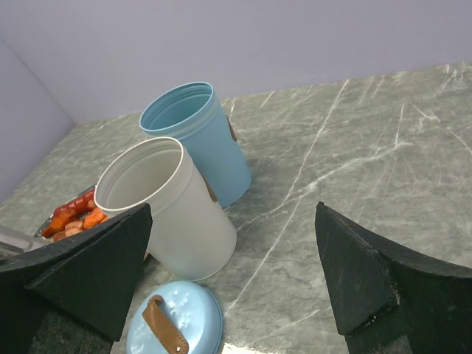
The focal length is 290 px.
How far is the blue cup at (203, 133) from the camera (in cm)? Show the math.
Actual size ≈ 17.9 cm
Edge pixels: (163, 95), (251, 179)
Size in pixels = √((251 - 163)² + (179 - 95)²) = 122 px
Distance = focal length · actual size / size in pixels = 290 · 17.9 / 122 = 42.5 cm
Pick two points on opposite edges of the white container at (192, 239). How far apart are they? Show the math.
Actual size ≈ 18.3 cm
Edge pixels: (118, 156), (230, 257)
Size in pixels = √((230 - 118)² + (257 - 156)²) = 151 px
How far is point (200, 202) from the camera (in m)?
0.313
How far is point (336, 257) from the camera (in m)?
0.113
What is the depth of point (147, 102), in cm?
75.4
